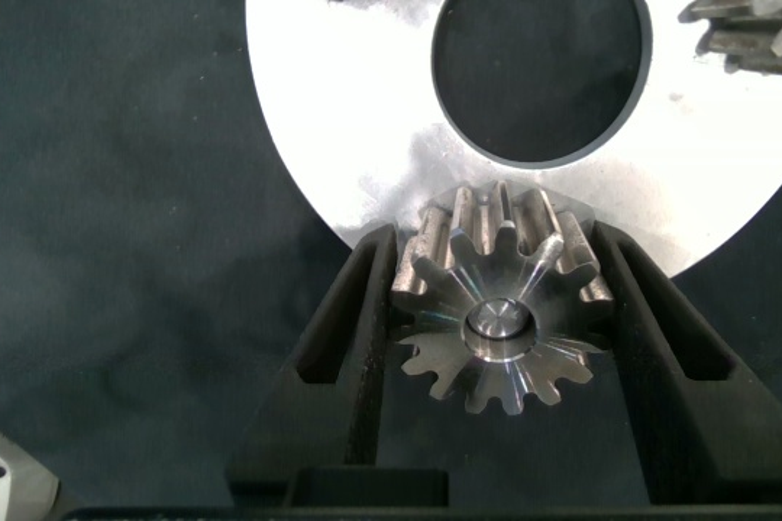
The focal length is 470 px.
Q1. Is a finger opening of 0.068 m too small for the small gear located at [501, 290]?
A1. nope

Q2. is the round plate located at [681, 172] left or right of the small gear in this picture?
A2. right

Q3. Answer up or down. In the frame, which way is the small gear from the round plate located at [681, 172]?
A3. down

